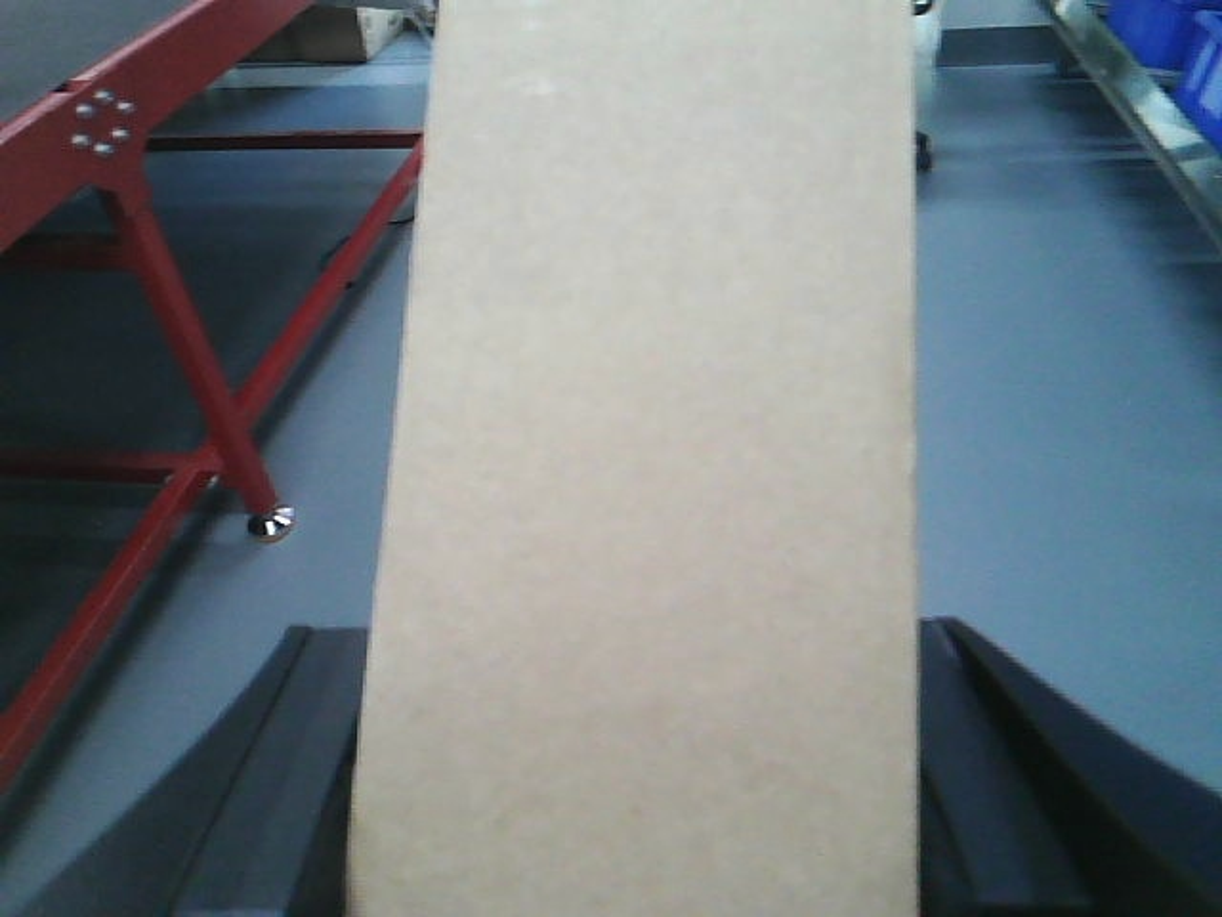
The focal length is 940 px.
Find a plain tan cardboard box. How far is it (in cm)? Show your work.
Position in the image: (642, 692)
Edge pixels: (394, 458), (911, 458)
Apparent span = 911 − 394 = 517 px
Physical span ≈ 4.7 cm
Distance = focal length × physical span / apparent span = 940 × 4.7 / 517 = 8.5 cm
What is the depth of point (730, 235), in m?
0.089
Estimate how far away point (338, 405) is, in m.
1.909
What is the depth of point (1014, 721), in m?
0.088
